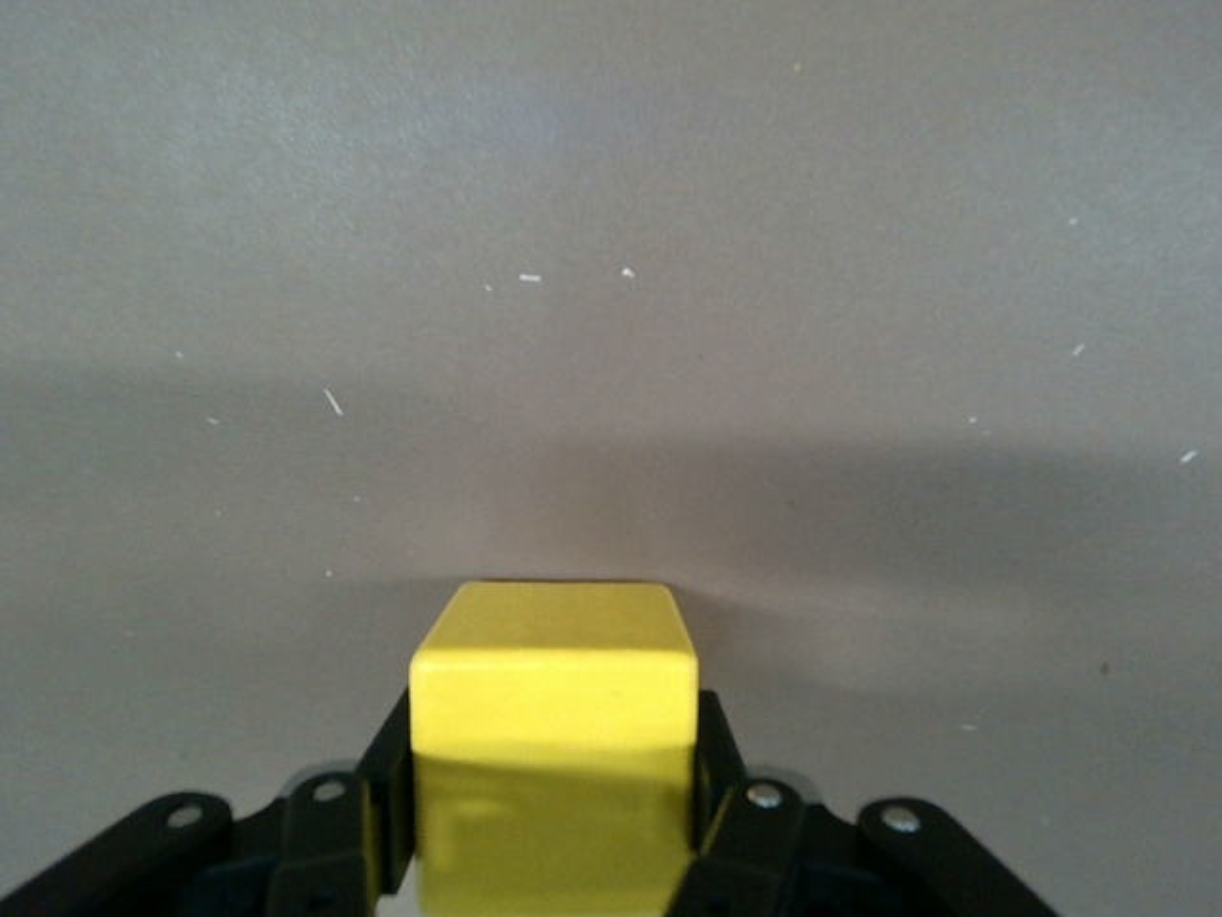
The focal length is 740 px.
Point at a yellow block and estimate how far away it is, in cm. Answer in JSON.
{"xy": [554, 688], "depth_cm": 12.6}
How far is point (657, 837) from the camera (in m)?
0.129
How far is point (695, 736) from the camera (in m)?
0.134
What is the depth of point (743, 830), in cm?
10.6
